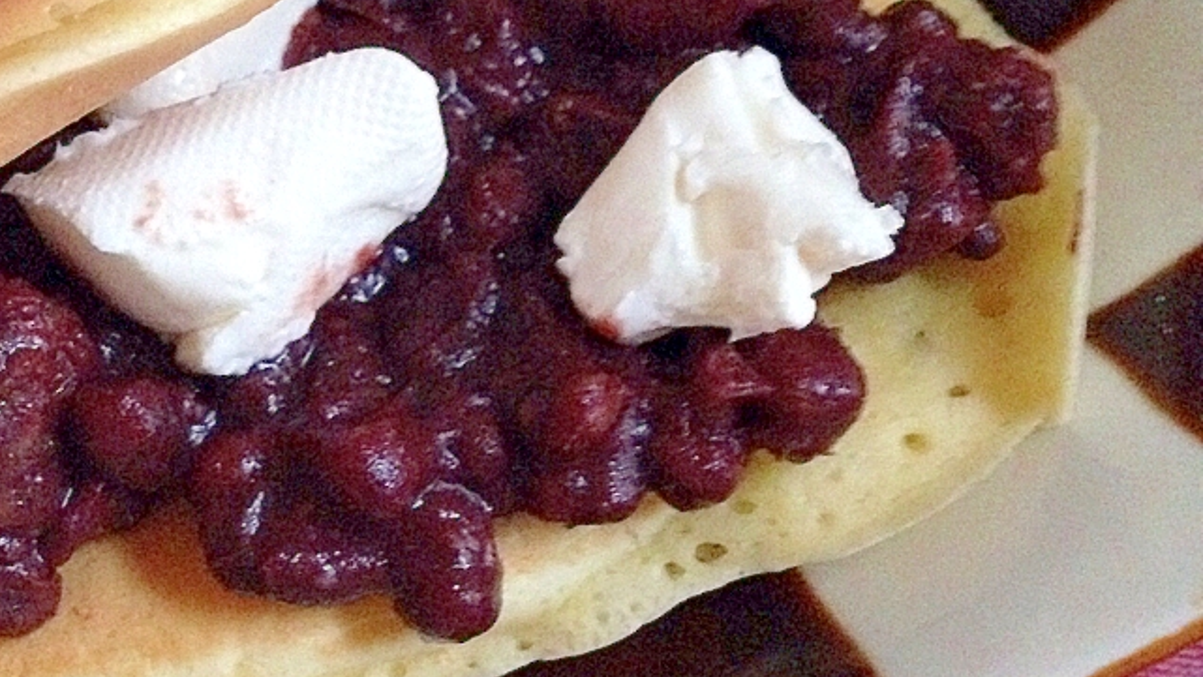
I'd like the distance from the camera to the pale pancake bottom at pixel (x=562, y=578).
[1] 23.1 cm [2] 51.2 cm [3] 15.5 cm [4] 34.4 cm
-> 1
What is the depth value of the white cream cheese piece at pixel (x=246, y=199)?
[1] 38.5 cm [2] 22.1 cm
-> 2
